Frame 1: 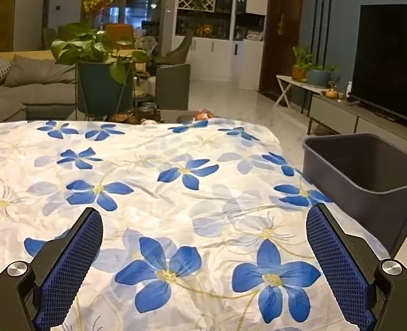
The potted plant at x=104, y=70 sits 0.72 m from the camera.
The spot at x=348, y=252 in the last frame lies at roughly 0.09 m from the camera.
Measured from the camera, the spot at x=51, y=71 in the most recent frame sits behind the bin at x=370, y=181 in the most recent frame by 1.30 m.
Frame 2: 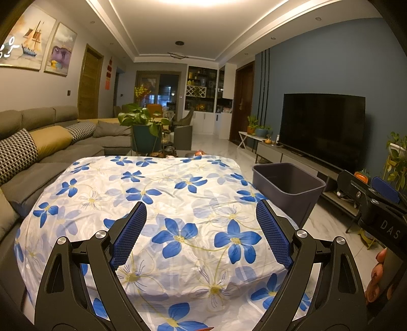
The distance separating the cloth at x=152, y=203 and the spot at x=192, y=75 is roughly 5.29 m.
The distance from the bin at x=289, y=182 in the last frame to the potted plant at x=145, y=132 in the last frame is 0.73 m.
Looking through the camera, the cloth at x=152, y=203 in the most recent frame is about 0.37 m away.
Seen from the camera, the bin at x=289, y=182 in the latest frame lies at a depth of 0.61 m.
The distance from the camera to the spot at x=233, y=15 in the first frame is 4.65 m.
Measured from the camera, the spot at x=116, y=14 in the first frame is 4.52 m away.
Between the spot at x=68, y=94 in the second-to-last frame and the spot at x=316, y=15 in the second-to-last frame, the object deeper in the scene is the spot at x=316, y=15 in the second-to-last frame.
